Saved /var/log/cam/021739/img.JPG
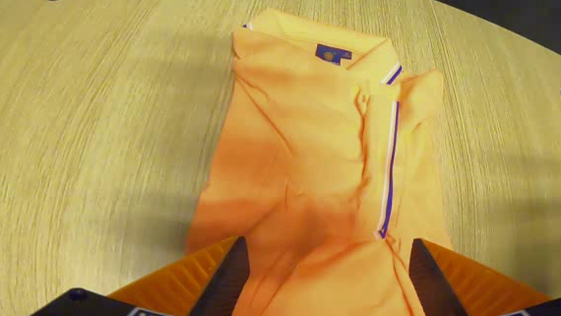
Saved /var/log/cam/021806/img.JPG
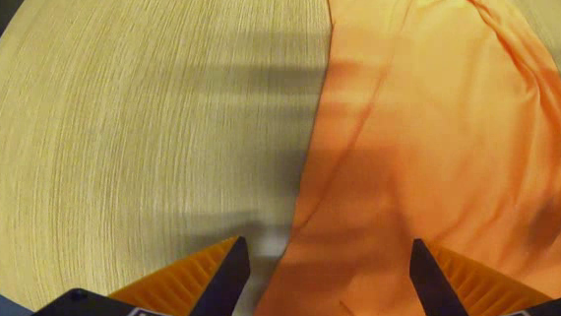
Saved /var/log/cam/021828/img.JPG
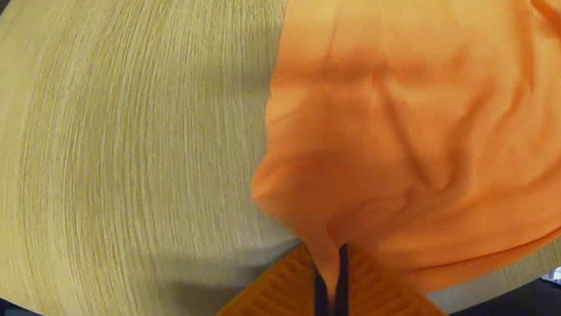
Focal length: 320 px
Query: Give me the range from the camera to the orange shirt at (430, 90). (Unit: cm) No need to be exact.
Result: 16
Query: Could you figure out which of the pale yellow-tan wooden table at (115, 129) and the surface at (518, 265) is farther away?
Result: pale yellow-tan wooden table at (115, 129)
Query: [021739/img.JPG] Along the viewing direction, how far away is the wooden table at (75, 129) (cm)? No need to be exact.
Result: 25
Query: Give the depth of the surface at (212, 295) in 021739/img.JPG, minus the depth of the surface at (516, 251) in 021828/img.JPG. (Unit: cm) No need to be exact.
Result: -2
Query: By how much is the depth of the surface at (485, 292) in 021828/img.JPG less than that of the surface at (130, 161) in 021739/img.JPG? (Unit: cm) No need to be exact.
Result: 11
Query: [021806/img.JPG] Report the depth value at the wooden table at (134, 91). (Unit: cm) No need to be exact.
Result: 23
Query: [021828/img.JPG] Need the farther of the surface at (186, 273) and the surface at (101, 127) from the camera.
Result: surface at (101, 127)
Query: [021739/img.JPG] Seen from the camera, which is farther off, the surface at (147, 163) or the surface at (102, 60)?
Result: surface at (102, 60)
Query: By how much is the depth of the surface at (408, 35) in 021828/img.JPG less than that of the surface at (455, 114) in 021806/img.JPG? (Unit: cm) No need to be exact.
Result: 3
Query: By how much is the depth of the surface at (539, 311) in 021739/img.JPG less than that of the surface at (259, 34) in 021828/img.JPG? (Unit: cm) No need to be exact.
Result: 12
